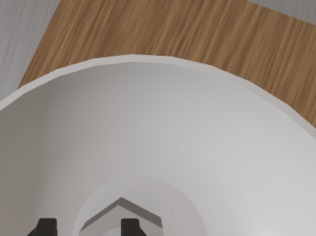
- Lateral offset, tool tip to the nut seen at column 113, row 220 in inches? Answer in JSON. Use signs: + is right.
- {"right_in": 0.4}
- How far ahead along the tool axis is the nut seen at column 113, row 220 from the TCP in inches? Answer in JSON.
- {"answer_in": 0.8}
